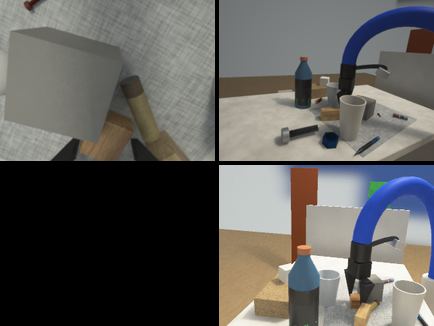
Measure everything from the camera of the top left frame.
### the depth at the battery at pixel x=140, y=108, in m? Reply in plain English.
In camera coordinates, the battery at pixel x=140, y=108 has a depth of 0.167 m.

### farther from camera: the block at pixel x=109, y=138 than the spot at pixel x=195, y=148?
No

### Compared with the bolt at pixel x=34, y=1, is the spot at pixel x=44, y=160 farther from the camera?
Yes

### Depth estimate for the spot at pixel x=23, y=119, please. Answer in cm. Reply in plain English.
The distance from the camera to the spot at pixel x=23, y=119 is 12.0 cm.

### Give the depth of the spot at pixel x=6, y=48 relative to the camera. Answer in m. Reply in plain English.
The range from the camera to the spot at pixel x=6, y=48 is 0.172 m.

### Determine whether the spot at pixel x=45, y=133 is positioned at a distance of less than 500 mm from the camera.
Yes

